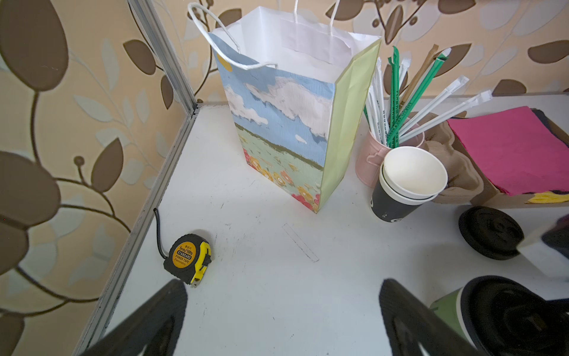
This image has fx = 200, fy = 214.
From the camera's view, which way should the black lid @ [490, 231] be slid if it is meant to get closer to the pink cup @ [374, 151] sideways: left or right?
Left.
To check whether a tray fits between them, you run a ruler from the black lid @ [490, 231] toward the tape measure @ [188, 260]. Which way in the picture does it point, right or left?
Left.
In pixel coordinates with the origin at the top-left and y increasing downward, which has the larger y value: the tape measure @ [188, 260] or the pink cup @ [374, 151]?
The tape measure.
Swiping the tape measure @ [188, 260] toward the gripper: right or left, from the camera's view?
Right.
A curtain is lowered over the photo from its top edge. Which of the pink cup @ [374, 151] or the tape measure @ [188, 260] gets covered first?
The pink cup.
